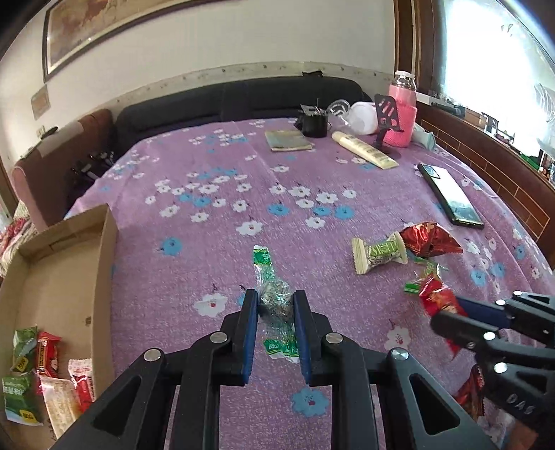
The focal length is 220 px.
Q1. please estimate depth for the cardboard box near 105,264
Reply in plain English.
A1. Somewhere near 163 mm.

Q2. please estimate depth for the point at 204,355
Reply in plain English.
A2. Somewhere near 64 mm.

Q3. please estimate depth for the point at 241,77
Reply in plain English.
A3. Somewhere near 1311 mm.

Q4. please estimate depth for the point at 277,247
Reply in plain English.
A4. Somewhere near 209 mm.

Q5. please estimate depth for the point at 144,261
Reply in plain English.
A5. Somewhere near 196 mm.

